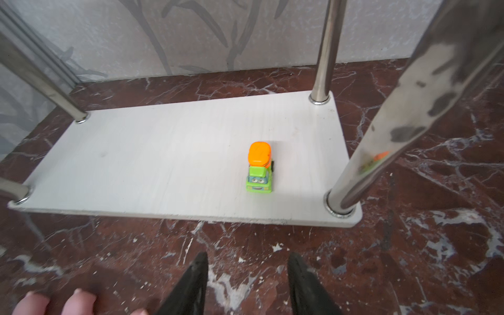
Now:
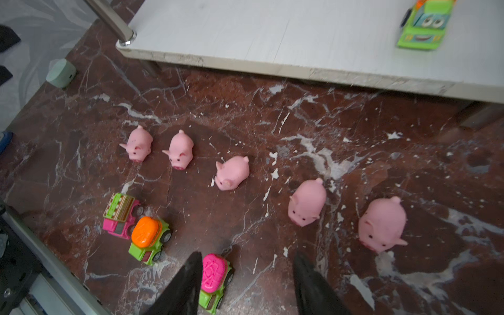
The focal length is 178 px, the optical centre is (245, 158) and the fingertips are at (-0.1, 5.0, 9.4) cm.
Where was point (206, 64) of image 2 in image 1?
[102, 214]
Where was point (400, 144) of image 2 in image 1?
[282, 256]
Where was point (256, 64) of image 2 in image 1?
[145, 214]
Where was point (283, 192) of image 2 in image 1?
out of view
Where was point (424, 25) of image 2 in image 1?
[254, 182]
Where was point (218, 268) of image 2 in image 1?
out of view
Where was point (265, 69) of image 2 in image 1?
[154, 216]
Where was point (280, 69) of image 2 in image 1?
[165, 216]
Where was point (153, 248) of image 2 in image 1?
out of view
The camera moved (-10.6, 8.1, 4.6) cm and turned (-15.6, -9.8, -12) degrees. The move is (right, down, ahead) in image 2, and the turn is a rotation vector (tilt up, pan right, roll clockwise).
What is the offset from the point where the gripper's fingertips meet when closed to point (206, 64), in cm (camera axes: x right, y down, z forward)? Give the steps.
Match in image 1: (102, 214)
Lens distortion: small, but non-square pixels can throw off triangulation
Depth by eye ≈ 23.9 cm
Right of the camera ≈ -5.3 cm
Down from the camera ≈ -11.9 cm
Offset = (right, down, depth) - fingertips = (-5.3, -11.9, 23.9) - (-0.1, 5.0, 9.4) = (-5.2, -16.9, 14.5) cm
If I closed now, would that point be between the fingertips? no
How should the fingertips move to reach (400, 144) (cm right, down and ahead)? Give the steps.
Match in image 1: (282, 256)
Lens distortion: small
Without the rotation = (282, 256) rotated by (15.6, 9.8, 12) degrees = (294, 211)
Parallax in x = 294 - 400 = -106 px
Pixels from centre = 294 - 245 = 49 px
Depth = (focal length · move right - pixels from centre · move ahead) / parallax = (178 · (-10.6) - 49 · 4.6) / (-106) = (-1886.8 - 225.4) / (-106) = -2112.2 / (-106) = 19.9 cm
Right of the camera = (x - centre x) · depth / focal length = (400 - 245) · 19.9 / 178 = 17.3 cm
Down from the camera = (y - centre y) · depth / focal length = (144 - 158) · 19.9 / 178 = -1.6 cm
Offset = (right, down, depth) - fingertips = (17.3, -1.6, 19.9) - (-0.1, 5.0, 9.4) = (17.4, -6.6, 10.5) cm
If I closed now, would that point be between the fingertips? no
